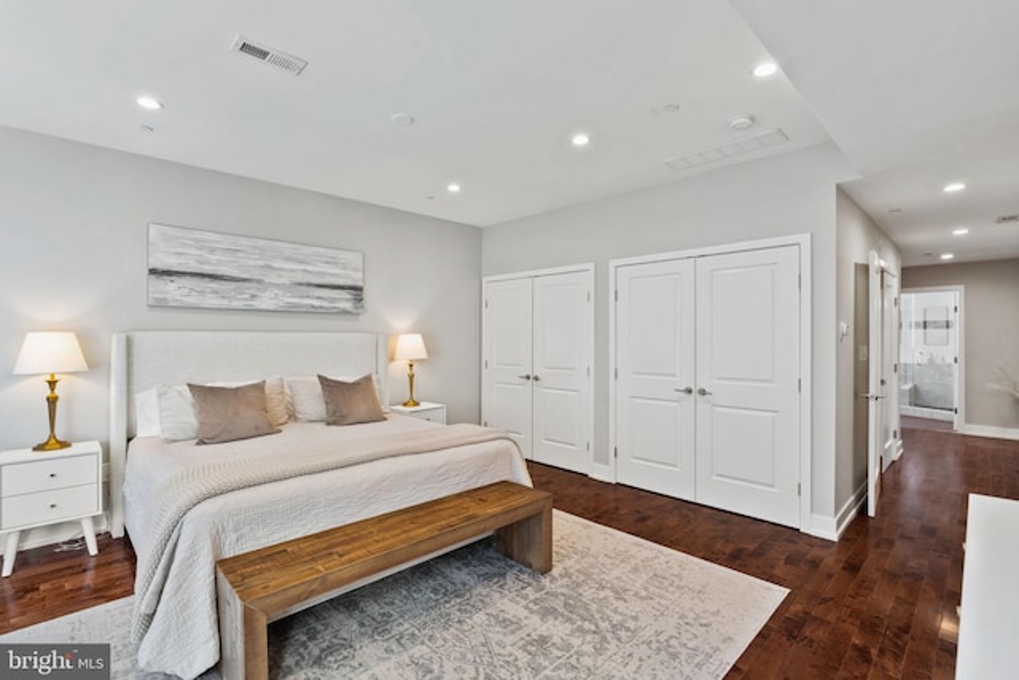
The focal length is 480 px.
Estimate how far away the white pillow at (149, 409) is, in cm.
328.9
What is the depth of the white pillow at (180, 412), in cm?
314.7
